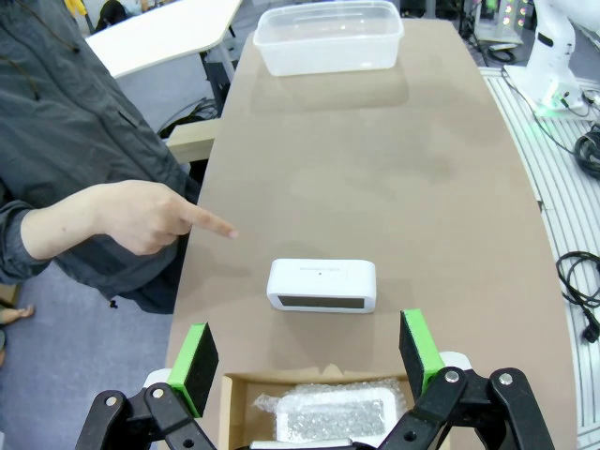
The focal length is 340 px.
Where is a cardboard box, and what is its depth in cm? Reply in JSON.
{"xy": [235, 409], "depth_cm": 34.7}
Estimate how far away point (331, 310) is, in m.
0.449
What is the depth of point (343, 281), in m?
0.401
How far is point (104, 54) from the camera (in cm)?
107.0
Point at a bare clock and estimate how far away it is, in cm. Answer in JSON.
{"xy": [322, 286], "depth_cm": 40.2}
